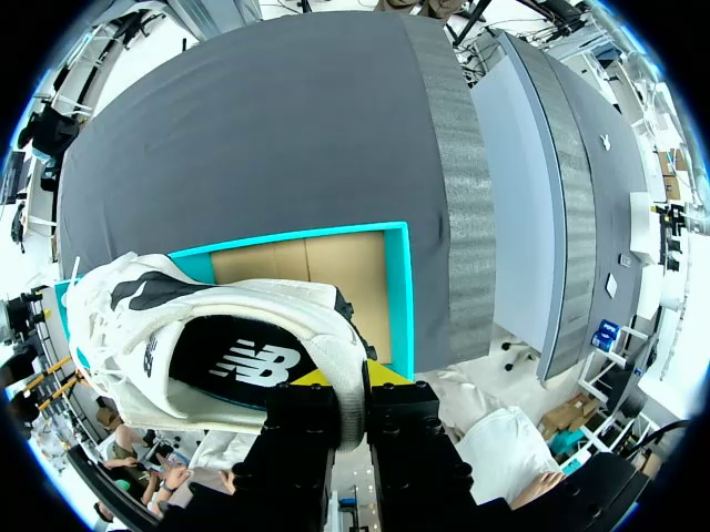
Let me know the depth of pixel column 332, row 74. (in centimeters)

It's about 37.3 cm away.

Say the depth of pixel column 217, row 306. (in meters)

Pixel column 217, row 306 sits about 0.098 m away.

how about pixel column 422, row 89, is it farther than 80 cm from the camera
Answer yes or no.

no

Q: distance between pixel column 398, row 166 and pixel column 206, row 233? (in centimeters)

Looks like 41.2 cm.

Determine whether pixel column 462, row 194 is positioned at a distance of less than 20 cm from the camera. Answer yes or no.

no

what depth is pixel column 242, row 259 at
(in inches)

Pixel column 242, row 259 sits about 16.7 in away.

